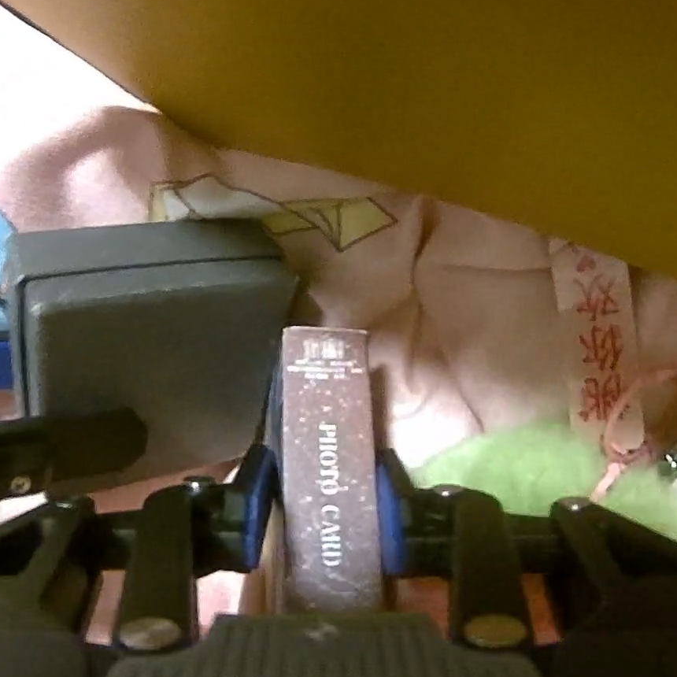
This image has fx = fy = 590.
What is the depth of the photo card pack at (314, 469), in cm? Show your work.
Physical span ≈ 1.9 cm
Edges: (281, 472), (375, 466)
Span in the image = sqrt((375 - 281)^2 + (472 - 466)^2) = 94 px
Depth = focal length * physical span / span in the image = 590 * 1.9 / 94 = 11.9 cm
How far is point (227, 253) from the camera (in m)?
0.133
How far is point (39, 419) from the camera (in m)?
0.112
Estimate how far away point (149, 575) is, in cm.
6.8
